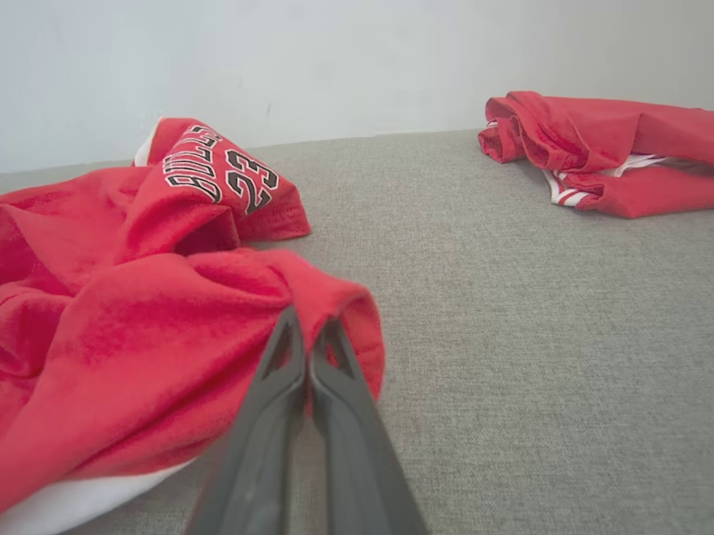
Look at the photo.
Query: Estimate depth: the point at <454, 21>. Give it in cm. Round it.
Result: 53 cm
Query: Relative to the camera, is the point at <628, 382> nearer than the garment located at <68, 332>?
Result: No
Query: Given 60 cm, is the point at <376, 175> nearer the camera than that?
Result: Yes
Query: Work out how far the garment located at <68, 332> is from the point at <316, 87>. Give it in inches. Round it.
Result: 20 in
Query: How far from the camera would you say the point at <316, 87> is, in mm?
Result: 571 mm
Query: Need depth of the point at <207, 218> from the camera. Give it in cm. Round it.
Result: 18 cm
